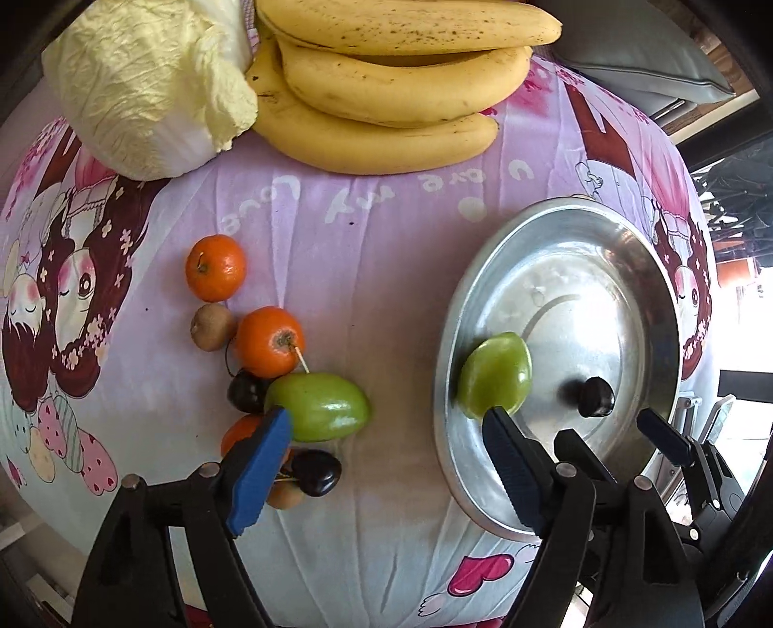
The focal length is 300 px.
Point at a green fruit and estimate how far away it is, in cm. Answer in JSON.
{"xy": [326, 406], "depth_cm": 13.7}
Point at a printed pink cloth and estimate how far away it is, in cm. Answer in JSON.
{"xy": [387, 266], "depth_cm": 16.8}
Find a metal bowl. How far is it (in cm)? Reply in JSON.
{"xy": [570, 278], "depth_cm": 18.0}
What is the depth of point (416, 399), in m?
0.169
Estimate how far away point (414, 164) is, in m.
0.162
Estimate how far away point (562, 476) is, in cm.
6.5
